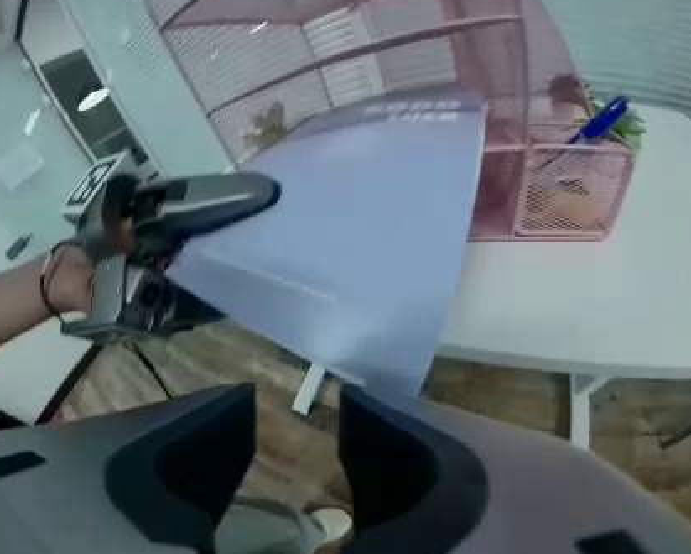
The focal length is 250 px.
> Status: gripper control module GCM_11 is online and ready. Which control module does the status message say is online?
GCM_11
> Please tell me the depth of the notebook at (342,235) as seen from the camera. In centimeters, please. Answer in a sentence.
It's roughly 13.0 centimeters from the lens.
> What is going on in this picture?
A person's hand-held gripper is holding a pale booklet in front of a mesh desk organizer on a white table.
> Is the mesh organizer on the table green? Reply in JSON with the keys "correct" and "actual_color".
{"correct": false, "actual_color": "pink"}
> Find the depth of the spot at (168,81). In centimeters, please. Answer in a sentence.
It's about 64.5 centimeters away.
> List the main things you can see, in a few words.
Gripper, booklet, mesh organizer, pen, table, plant, hand
